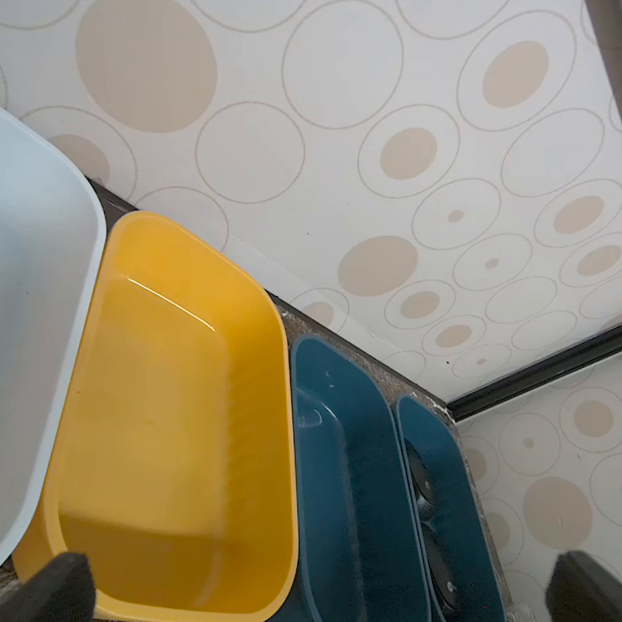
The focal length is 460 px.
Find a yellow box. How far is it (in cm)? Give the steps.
Position in the image: (168, 486)
Edge pixels: (137, 621), (241, 271)
Size in the image = √((241 - 137)² + (621 - 271)²) = 365 px
Physical size ≈ 24.9 cm
Depth = focal length × physical size / size in the image = 460 × 24.9 / 365 = 31.4 cm
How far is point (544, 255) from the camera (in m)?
0.616
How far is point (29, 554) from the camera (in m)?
0.206
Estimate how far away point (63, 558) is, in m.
0.088
